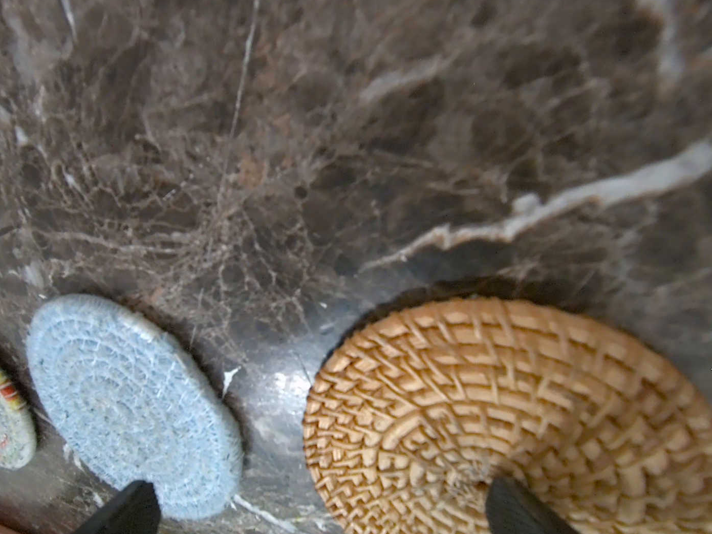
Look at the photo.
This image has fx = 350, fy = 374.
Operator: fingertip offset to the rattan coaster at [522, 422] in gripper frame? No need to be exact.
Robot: right by 5 cm, up by 3 cm, forward by 0 cm
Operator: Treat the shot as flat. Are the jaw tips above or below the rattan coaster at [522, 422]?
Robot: below
